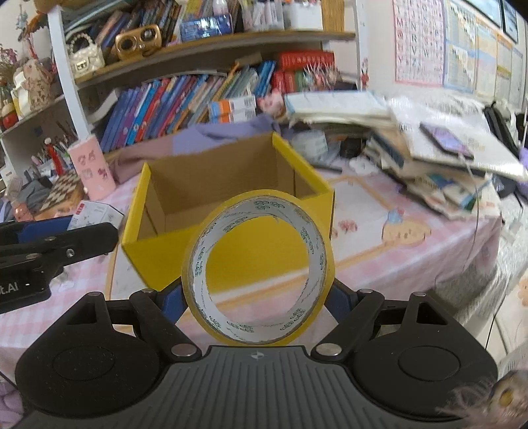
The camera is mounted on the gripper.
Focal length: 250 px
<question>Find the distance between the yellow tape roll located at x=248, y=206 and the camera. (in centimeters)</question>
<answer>12.6 cm</answer>
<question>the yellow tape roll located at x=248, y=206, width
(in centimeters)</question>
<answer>7.6 cm</answer>
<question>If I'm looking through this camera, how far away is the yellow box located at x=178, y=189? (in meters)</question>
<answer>0.435 m</answer>
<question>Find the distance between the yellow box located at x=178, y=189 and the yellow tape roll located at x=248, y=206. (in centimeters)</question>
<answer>34.2 cm</answer>
